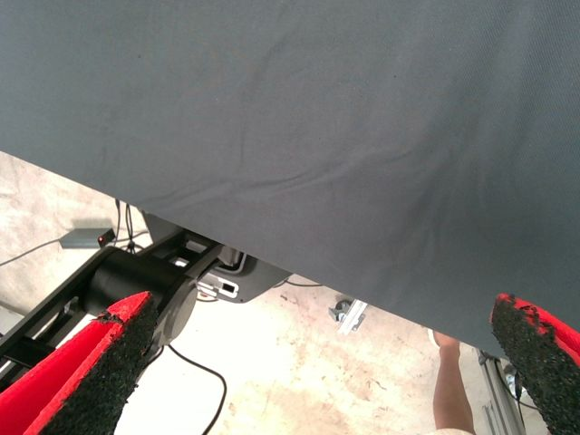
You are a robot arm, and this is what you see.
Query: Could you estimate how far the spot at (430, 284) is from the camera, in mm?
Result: 299 mm
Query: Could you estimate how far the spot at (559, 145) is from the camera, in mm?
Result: 233 mm
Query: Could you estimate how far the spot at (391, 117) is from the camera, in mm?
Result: 248 mm
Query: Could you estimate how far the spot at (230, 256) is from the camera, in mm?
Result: 1017 mm
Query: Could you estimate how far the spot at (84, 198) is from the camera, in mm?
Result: 1609 mm
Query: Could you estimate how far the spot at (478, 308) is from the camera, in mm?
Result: 300 mm
